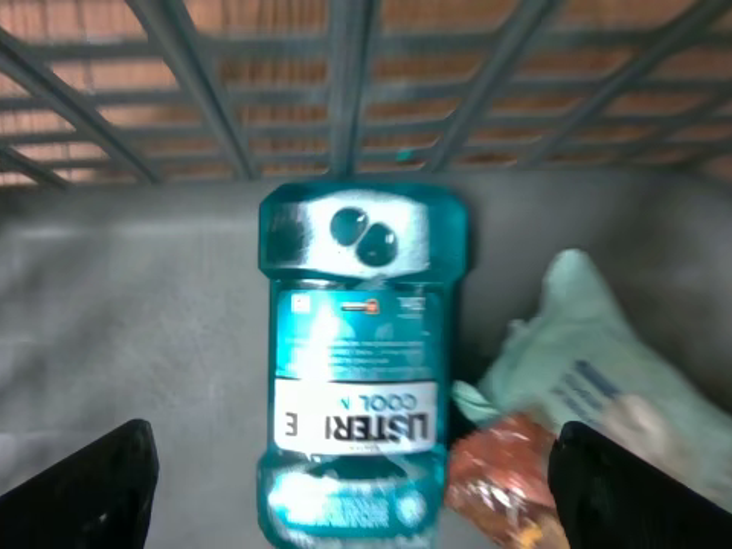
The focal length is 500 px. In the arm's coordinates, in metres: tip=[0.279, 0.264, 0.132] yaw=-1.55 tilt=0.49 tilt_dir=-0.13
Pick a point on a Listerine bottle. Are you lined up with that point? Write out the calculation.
Listerine bottle: at (359, 351)
Going straight down, the gripper lands at: (328, 378)
Offset right in the picture ≈ 0.010 m
Offset up in the picture ≈ 0.010 m
Picture right, in the arm's axes = (cos(yaw), sin(yaw)) = (cos(-1.55), sin(-1.55)) = (0.021, -1.000)
Picture up, in the arm's axes = (-sin(yaw), cos(yaw)) = (1.000, 0.021)
Move = offset right * picture right + offset up * picture up = 0.010 * (0.021, -1.000) + 0.010 * (1.000, 0.021) = (0.010, -0.010) m
Target = tip + move = (0.279, 0.264) + (0.010, -0.010) = (0.289, 0.254) m
Length of the move = sqrt(0.010^2 + (-0.010)^2) = 0.014 m
Lined up (within 0.02 m)? 0.014 < 0.02, so yes
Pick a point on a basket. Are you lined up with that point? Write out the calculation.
Basket: at (57, 307)
Going straight down, the gripper lands at: (328, 378)
Offset right in the picture ≈ -0.112 m
Offset up in the picture ≈ 0.022 m
Picture right, in the arm's axes = (cos(yaw), sin(yaw)) = (cos(-1.55), sin(-1.55)) = (0.021, -1.000)
Picture up, in the arm's axes = (-sin(yaw), cos(yaw)) = (1.000, 0.021)
Move = offset right * picture right + offset up * picture up = -0.112 * (0.021, -1.000) + 0.022 * (1.000, 0.021) = (0.020, 0.112) m
Target = tip + move = (0.279, 0.264) + (0.020, 0.112) = (0.299, 0.376) m
Length of the move = sqrt(0.020^2 + 0.112^2) = 0.114 m
Lined up (within 0.02 m)? 0.114 >= 0.02, so no
